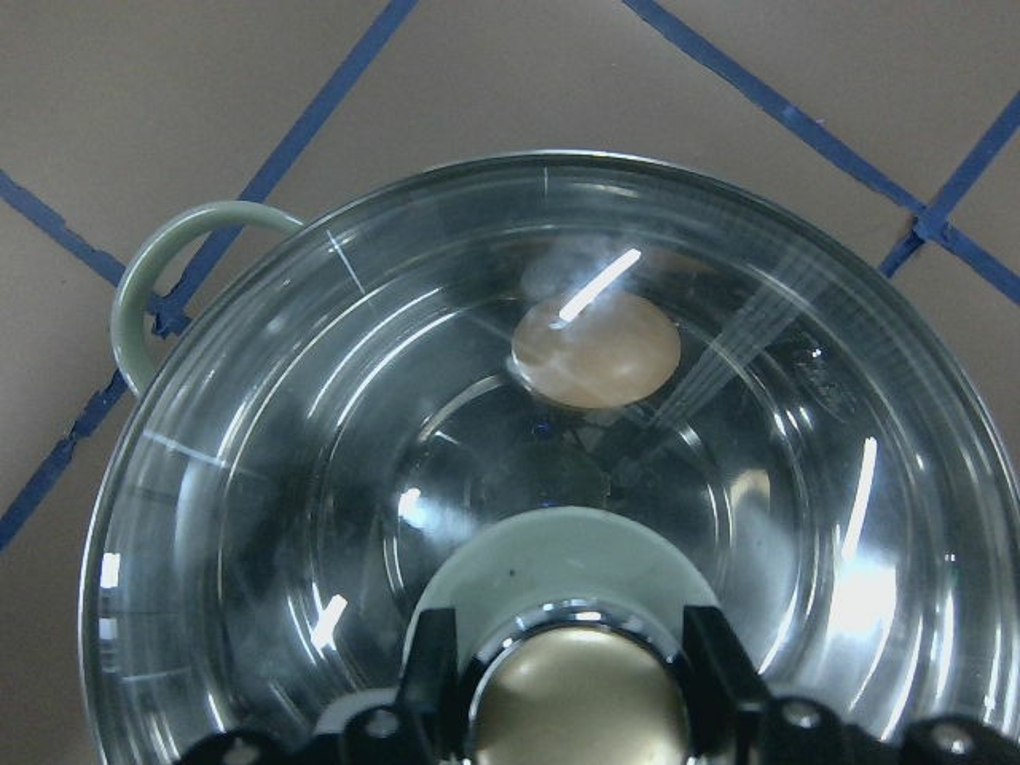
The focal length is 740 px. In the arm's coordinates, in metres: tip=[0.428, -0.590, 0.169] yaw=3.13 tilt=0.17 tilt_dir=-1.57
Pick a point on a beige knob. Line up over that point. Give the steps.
Beige knob: pixel (574, 702)
Spot straight below the gripper: (567, 649)
Error right in the image ≈ 0.000 m
Error up in the image ≈ -0.001 m
Image right, in the arm's axes = (cos(yaw), sin(yaw)) = (cos(3.13), sin(3.13)) = (-1.000, 0.012)
Image up, in the arm's axes = (-sin(yaw), cos(yaw)) = (-0.012, -1.000)
Move = error right × image right + error up × image up = 0.000 × (-1.000, 0.012) + (-0.001) × (-0.012, -1.000) = (0.000, 0.001) m
Target = tip + move = (0.428, -0.590) + (0.000, 0.001) = (0.428, -0.589) m
Distance to move = √(0.000² + 0.001²) = 0.001 m
Lined up to begin with (within 0.02 m)? 0.001 < 0.02, so yes
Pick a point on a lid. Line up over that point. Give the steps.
Lid: pixel (287, 480)
Spot straight below the gripper: (567, 649)
Error right in the image ≈ -0.083 m
Error up in the image ≈ 0.033 m
Image right, in the arm's axes = (cos(yaw), sin(yaw)) = (cos(3.13), sin(3.13)) = (-1.000, 0.012)
Image up, in the arm's axes = (-sin(yaw), cos(yaw)) = (-0.012, -1.000)
Move = error right × image right + error up × image up = -0.083 × (-1.000, 0.012) + 0.033 × (-0.012, -1.000) = (0.083, -0.034) m
Target = tip + move = (0.428, -0.590) + (0.083, -0.034) = (0.511, -0.624) m
Distance to move = √(0.083² + (-0.034)²) = 0.090 m
Lined up to begin with (within 0.02 m)? 0.090 ≥ 0.02, so no
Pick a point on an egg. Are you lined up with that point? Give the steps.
Egg: pixel (593, 348)
Spot straight below the gripper: (567, 649)
Error right in the image ≈ 0.017 m
Error up in the image ≈ 0.075 m
Image right, in the arm's axes = (cos(yaw), sin(yaw)) = (cos(3.13), sin(3.13)) = (-1.000, 0.012)
Image up, in the arm's axes = (-sin(yaw), cos(yaw)) = (-0.012, -1.000)
Move = error right × image right + error up × image up = 0.017 × (-1.000, 0.012) + 0.075 × (-0.012, -1.000) = (-0.018, -0.075) m
Target = tip + move = (0.428, -0.590) + (-0.018, -0.075) = (0.410, -0.665) m
Distance to move = √((-0.018)² + (-0.075)²) = 0.077 m
Lined up (within 0.02 m)? 0.077 ≥ 0.02, so no
